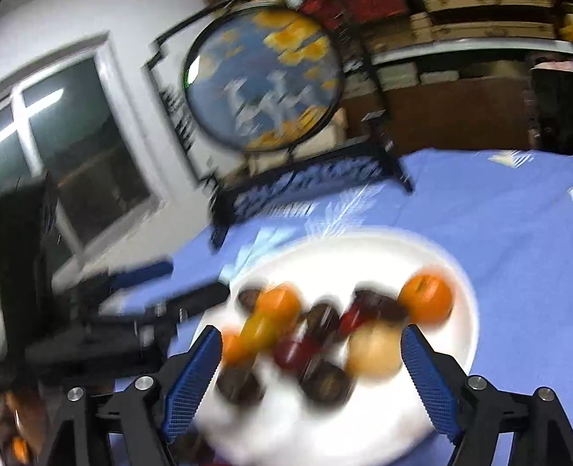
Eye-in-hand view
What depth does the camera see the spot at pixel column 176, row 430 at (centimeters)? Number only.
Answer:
6.2
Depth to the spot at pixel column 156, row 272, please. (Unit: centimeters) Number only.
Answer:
21.6
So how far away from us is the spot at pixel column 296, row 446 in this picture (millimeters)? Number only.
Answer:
143
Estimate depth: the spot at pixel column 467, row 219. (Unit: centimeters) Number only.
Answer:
29.3
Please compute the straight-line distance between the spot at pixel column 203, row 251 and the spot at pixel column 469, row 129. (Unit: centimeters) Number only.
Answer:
103.5
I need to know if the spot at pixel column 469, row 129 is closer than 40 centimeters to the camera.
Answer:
Nope.
